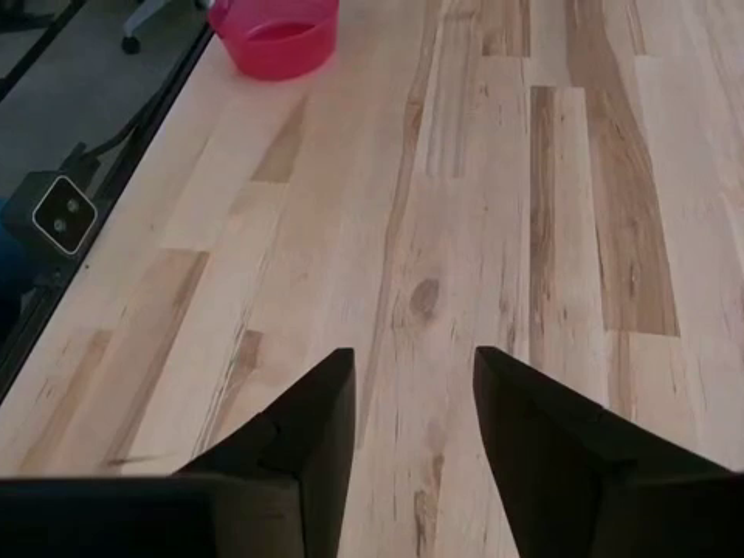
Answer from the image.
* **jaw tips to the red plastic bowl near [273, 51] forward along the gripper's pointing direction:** 38.9 centimetres
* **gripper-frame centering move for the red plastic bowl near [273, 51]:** left 10.0 centimetres / up 9.1 centimetres
